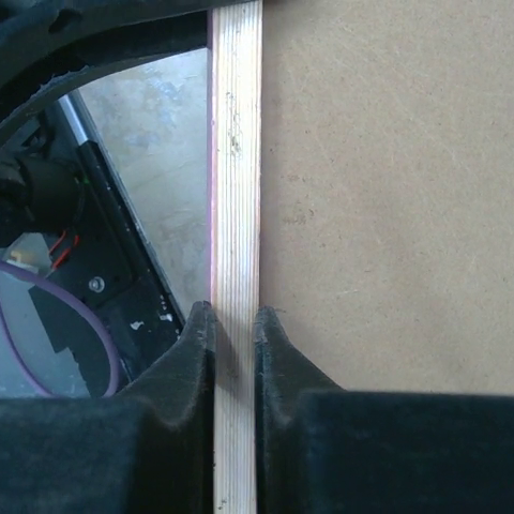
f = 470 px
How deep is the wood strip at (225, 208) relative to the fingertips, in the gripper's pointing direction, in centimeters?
about 1.9 cm
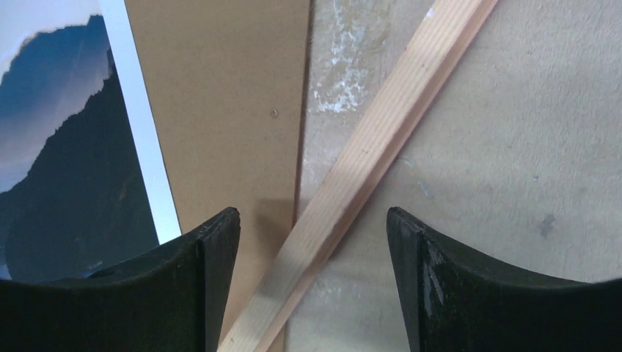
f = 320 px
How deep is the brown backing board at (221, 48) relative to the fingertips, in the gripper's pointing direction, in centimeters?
about 7.4 cm
